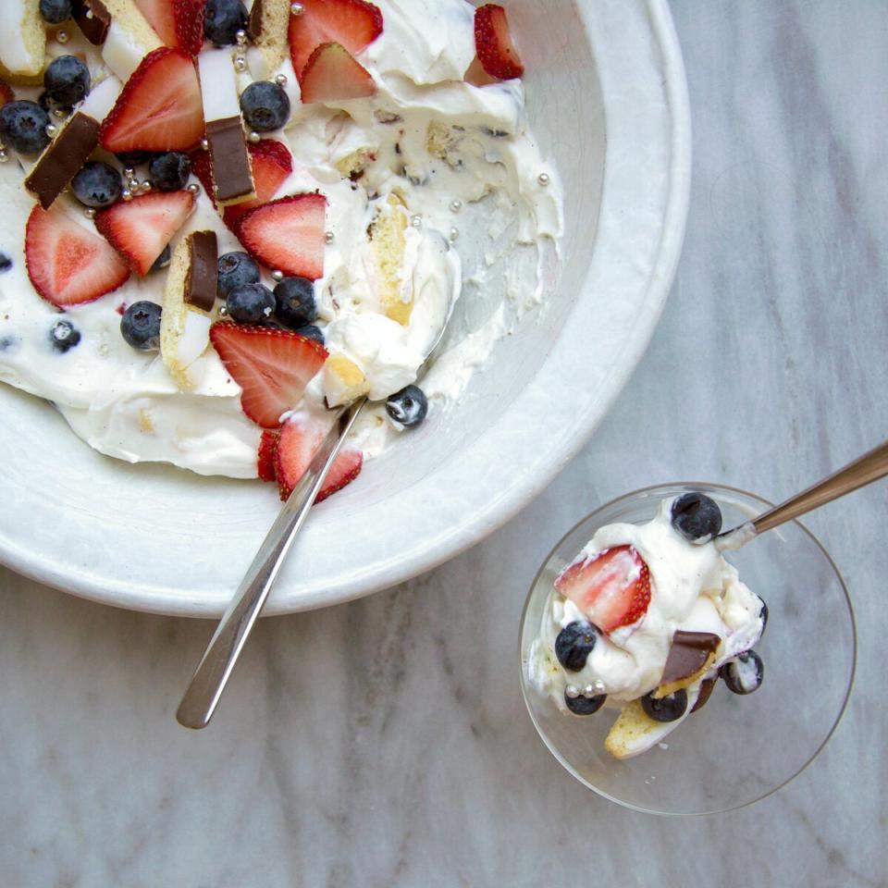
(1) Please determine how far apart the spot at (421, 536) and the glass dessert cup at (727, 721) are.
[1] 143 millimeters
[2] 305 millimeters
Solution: 1
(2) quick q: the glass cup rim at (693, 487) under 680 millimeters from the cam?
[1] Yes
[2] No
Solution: 1
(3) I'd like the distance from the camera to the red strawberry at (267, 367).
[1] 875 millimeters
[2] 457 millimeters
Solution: 2
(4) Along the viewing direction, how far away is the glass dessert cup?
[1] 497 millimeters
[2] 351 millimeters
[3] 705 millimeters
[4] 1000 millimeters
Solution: 1
